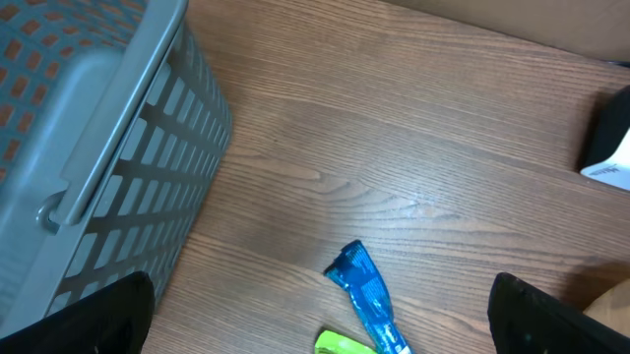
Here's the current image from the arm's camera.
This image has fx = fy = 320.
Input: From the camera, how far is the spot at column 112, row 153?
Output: Roughly 14.6 cm from the viewpoint.
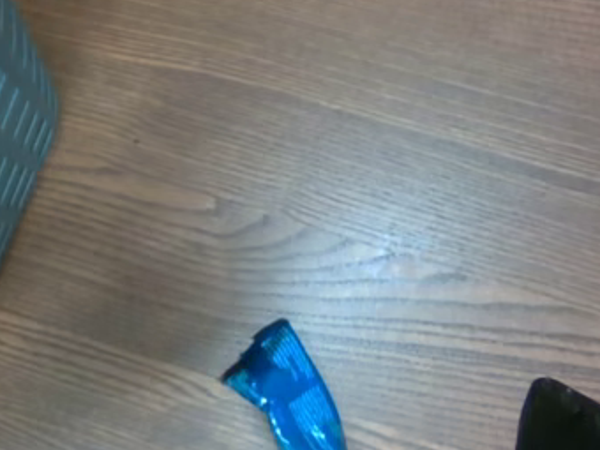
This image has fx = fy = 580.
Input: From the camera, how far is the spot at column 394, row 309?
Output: Roughly 42.9 cm from the viewpoint.
